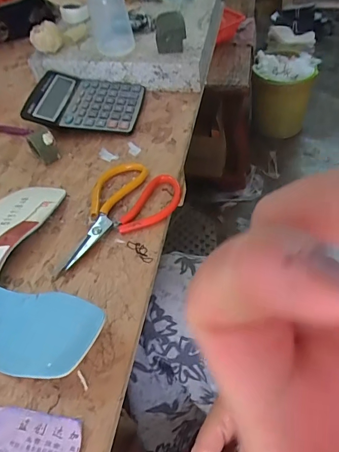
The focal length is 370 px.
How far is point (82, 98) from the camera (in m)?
0.586
